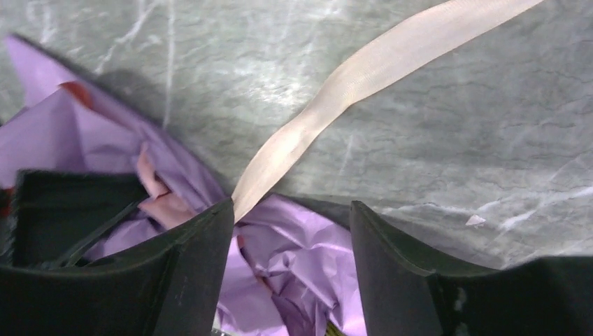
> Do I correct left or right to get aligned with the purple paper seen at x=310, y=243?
right
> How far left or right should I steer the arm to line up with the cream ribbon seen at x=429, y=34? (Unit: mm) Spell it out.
right fifty-nine millimetres
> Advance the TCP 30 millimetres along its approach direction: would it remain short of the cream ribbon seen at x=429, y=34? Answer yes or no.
yes
